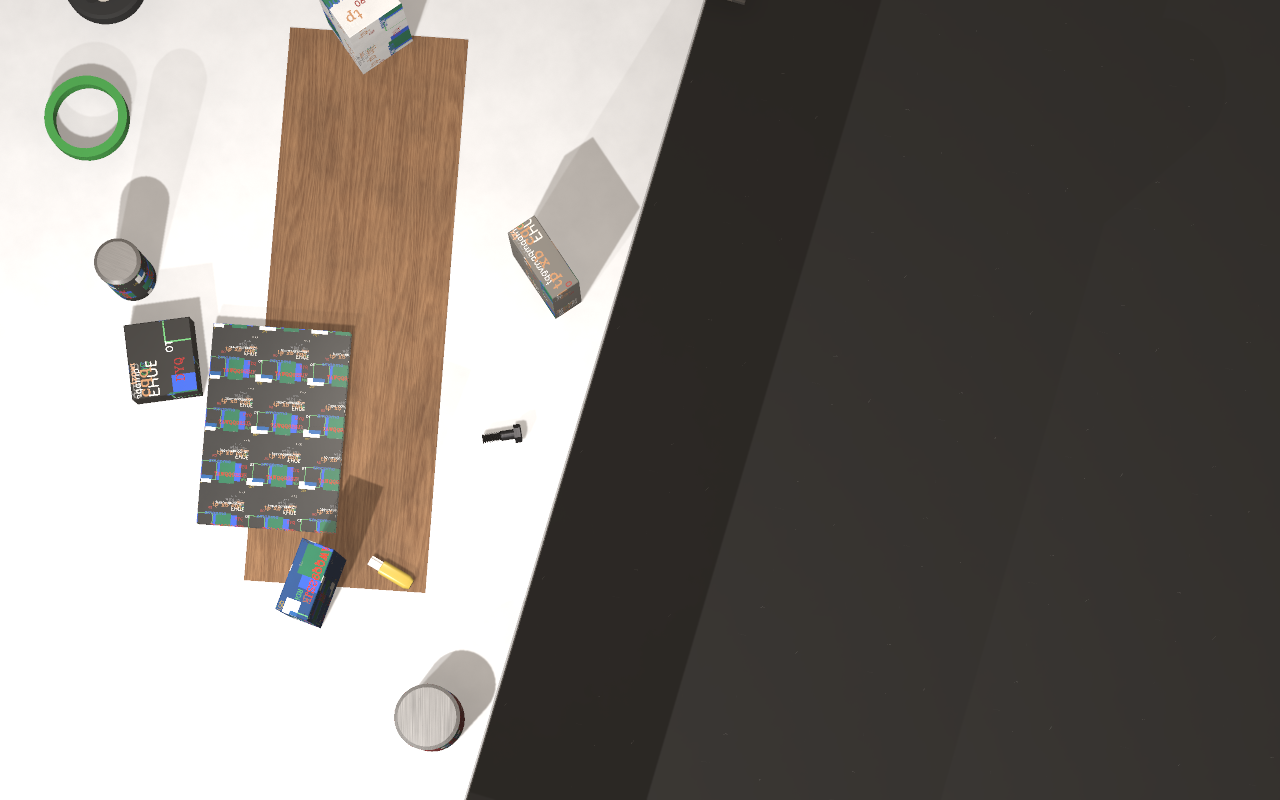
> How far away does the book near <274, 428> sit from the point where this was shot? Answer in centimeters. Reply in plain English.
Approximately 400 centimetres.
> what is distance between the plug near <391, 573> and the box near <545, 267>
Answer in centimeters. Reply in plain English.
It comes to 41 centimetres.
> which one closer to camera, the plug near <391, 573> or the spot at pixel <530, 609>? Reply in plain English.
Closer: the plug near <391, 573>
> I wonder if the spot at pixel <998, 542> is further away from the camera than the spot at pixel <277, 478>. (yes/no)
Yes.
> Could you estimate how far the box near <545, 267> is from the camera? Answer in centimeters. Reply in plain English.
388 centimetres from the camera.
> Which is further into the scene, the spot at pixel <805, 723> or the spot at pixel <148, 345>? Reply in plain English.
The spot at pixel <805, 723> is further.
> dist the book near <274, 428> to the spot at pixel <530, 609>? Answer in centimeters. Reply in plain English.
It comes to 100 centimetres.
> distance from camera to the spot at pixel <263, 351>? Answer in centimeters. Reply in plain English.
401 centimetres, roughly.
